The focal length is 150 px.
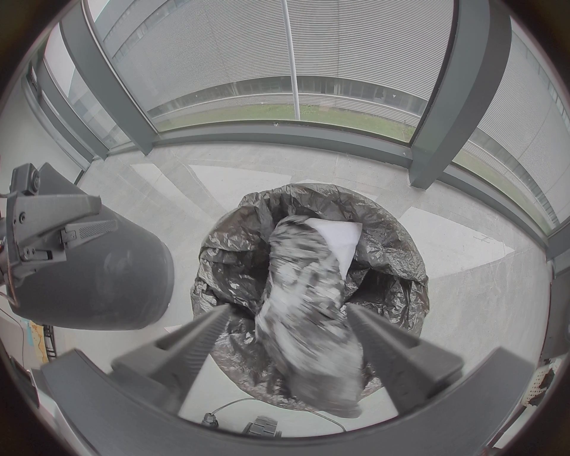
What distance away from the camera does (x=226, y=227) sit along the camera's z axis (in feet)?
0.546

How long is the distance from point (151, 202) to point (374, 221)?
2.548 feet

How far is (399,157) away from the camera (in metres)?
0.394

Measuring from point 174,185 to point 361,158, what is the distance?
714mm

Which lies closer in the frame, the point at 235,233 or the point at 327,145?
the point at 235,233

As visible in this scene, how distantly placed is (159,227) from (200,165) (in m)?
0.296

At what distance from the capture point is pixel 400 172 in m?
0.399

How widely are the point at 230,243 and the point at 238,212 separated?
37mm

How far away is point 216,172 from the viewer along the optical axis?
1.702 ft

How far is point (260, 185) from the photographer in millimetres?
459

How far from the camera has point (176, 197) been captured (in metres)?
0.506

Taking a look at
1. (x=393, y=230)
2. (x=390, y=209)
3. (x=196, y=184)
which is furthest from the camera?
(x=196, y=184)

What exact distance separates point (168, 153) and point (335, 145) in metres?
0.837

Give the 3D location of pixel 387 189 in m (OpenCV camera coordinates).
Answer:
(0.298, -0.112, 0.385)

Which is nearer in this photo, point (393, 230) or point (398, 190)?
point (393, 230)

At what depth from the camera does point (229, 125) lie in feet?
1.945

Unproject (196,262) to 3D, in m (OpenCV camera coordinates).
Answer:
(-0.256, 0.100, 0.403)

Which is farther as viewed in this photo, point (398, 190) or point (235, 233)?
point (398, 190)

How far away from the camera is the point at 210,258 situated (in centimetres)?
15.5

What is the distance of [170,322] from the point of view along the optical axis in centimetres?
34.4

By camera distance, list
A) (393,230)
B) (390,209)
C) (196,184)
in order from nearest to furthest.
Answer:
(393,230) < (390,209) < (196,184)

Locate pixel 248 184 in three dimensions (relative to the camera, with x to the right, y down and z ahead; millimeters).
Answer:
(-115, -139, 469)

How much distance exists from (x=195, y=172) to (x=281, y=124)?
0.391m
